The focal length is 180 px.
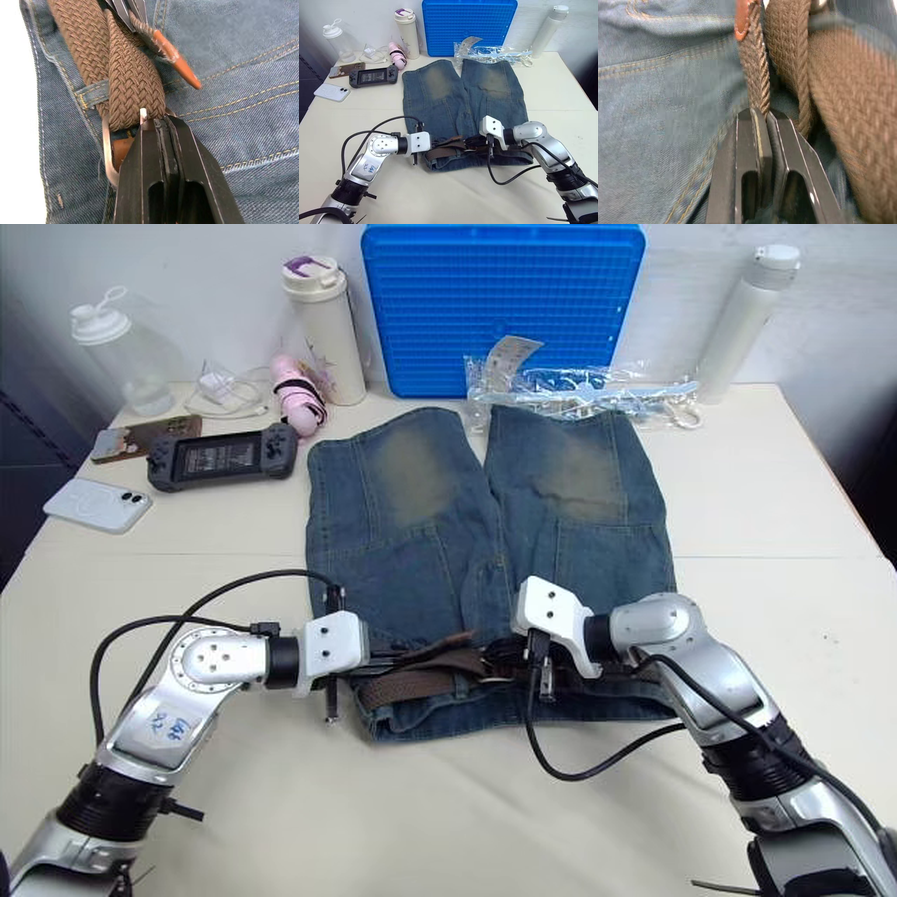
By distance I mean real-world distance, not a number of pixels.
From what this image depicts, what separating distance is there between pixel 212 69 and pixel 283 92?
43 millimetres

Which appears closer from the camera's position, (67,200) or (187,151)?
(187,151)

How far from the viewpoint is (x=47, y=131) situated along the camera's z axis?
0.107m

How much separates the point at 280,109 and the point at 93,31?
0.117 meters

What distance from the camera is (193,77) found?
0.101m

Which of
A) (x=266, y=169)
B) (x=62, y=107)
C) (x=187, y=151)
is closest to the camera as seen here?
(x=187, y=151)

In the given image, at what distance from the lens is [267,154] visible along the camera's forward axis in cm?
8.9

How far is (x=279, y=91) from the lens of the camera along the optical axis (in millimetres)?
106

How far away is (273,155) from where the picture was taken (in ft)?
0.292

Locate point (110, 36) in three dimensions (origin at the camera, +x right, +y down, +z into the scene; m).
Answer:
(-0.023, -0.044, 0.108)

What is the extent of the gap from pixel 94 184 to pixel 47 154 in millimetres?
33

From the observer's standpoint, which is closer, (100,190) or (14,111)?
(100,190)

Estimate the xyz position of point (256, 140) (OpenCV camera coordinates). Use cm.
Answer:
(5.5, 1.6, 9.4)

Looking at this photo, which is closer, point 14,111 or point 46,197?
point 46,197

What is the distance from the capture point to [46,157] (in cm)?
10.0

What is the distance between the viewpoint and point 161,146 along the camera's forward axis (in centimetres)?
6.9

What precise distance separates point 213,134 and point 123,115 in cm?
5.0

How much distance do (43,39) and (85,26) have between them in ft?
0.135

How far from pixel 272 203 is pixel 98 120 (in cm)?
9.6

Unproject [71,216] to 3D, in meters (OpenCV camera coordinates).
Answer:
(-0.037, 0.050, 0.085)

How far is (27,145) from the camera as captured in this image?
0.109m

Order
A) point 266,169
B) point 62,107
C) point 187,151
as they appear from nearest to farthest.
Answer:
point 187,151 < point 266,169 < point 62,107

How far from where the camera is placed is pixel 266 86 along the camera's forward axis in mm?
110
